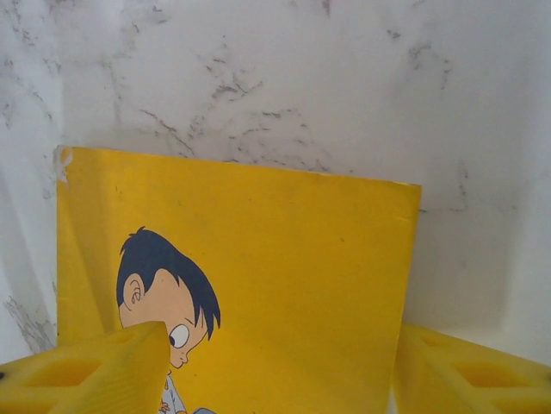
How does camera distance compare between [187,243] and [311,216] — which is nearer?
[311,216]

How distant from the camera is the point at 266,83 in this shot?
10.6 cm

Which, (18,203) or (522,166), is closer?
(522,166)

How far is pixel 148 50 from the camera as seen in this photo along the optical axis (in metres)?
0.128

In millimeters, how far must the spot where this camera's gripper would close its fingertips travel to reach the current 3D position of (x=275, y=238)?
28

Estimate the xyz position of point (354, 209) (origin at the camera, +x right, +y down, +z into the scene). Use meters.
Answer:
(0.020, 0.000, 0.084)

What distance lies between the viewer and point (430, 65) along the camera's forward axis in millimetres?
84

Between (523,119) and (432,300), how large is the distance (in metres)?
0.049

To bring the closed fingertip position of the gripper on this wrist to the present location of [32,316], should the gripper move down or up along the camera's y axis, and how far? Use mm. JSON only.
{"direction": "down", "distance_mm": 24}

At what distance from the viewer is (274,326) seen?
0.098 metres

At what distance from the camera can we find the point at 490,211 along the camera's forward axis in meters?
0.082

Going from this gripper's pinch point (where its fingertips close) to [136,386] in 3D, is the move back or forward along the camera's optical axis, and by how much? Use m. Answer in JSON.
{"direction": "back", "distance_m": 0.019}

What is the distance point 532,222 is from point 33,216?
0.700ft

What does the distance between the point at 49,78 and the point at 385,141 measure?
159 mm

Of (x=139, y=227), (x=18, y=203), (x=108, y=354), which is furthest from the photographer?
(x=18, y=203)

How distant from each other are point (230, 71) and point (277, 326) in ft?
0.270

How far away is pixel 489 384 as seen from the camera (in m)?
0.070

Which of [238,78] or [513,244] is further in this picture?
[238,78]

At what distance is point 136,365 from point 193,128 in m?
0.079

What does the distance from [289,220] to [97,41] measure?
0.118 meters

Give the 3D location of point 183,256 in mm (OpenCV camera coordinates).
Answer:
(-30, 15, 112)

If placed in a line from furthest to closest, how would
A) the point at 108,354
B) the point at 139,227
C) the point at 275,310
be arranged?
the point at 139,227 > the point at 275,310 > the point at 108,354

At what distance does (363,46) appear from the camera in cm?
9.1

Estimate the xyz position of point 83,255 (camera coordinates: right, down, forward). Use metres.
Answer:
(-0.079, 0.019, 0.138)

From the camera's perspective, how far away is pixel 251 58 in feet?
0.353

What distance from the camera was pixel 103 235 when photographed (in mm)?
131

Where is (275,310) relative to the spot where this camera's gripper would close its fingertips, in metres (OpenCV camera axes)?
(0.000, -0.007, 0.004)
